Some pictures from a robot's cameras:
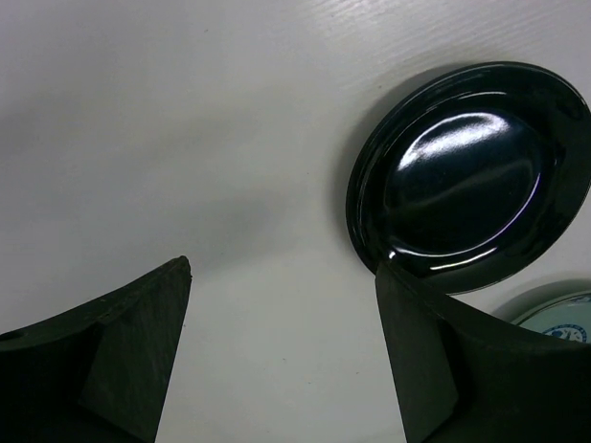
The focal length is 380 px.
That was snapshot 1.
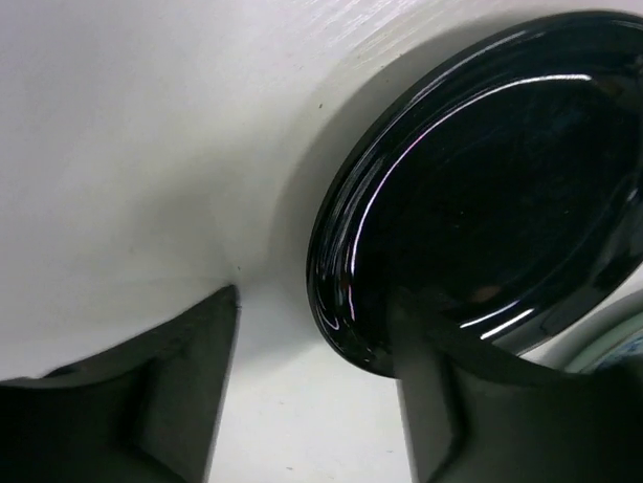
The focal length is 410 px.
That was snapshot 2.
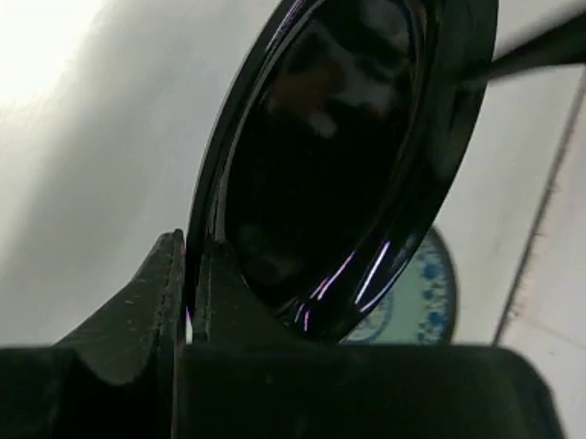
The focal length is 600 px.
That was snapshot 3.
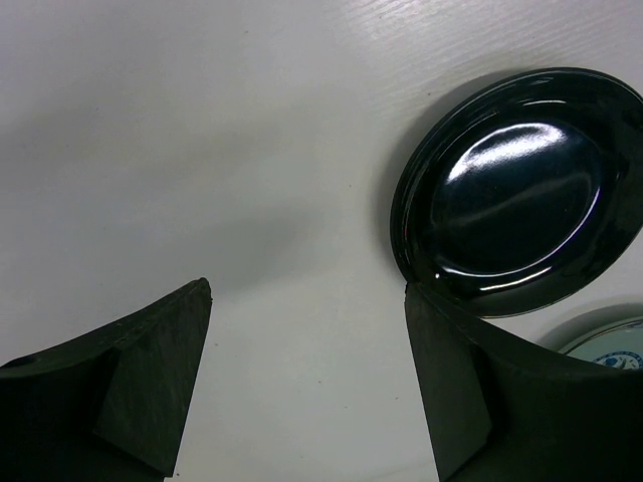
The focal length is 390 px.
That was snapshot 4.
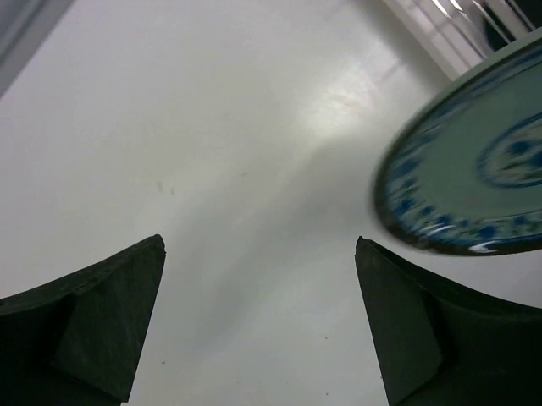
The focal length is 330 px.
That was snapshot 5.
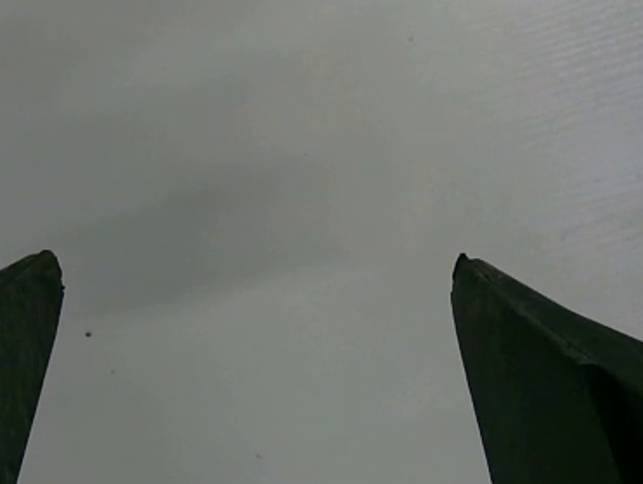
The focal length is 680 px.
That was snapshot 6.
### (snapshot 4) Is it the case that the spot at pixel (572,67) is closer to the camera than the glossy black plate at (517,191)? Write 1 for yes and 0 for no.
1

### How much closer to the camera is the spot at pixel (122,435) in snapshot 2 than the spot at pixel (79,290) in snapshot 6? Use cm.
24.4

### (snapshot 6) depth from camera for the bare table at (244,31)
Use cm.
26.0

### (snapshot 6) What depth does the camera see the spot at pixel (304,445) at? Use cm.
34.3

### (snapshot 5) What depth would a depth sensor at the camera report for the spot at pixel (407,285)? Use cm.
9.2

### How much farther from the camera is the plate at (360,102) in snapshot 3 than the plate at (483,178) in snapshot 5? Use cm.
2.5

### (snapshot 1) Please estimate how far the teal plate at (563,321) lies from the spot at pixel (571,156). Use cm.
15.8

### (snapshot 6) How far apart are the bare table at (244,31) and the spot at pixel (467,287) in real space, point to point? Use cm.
16.2

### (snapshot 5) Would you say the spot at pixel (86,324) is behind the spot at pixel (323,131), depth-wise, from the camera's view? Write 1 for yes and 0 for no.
0

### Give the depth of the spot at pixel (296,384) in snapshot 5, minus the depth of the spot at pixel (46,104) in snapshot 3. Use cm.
14.1

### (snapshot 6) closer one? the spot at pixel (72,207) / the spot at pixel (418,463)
spot at pixel (72,207)

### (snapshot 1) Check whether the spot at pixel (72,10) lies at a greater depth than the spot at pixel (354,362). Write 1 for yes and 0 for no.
0

